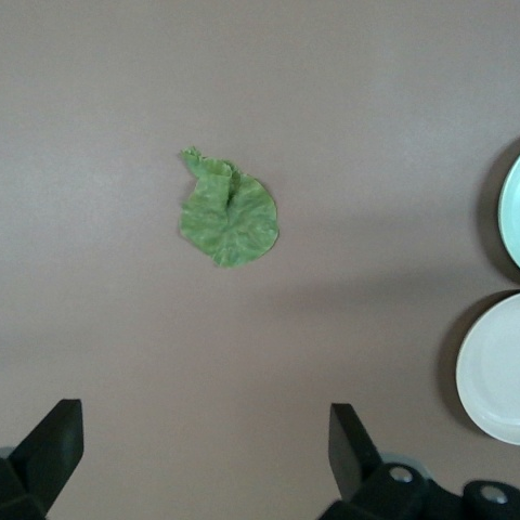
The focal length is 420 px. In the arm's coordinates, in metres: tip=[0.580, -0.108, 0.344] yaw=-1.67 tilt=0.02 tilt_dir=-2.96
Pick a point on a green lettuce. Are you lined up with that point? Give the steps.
Green lettuce: pixel (230, 212)
Going straight down, the gripper lands at: (223, 285)
Error right in the image ≈ 0.012 m
Error up in the image ≈ 0.086 m
Image right, in the arm's axes = (cos(yaw), sin(yaw)) = (cos(-1.67), sin(-1.67)) = (-0.099, -0.995)
Image up, in the arm's axes = (-sin(yaw), cos(yaw)) = (0.995, -0.099)
Move = error right × image right + error up × image up = 0.012 × (-0.099, -0.995) + 0.086 × (0.995, -0.099) = (0.084, -0.020) m
Target = tip + move = (0.580, -0.108) + (0.084, -0.020) = (0.664, -0.128) m
Distance to move = √(0.084² + (-0.020)²) = 0.086 m
Lined up (within 0.02 m)? 0.086 ≥ 0.02, so no
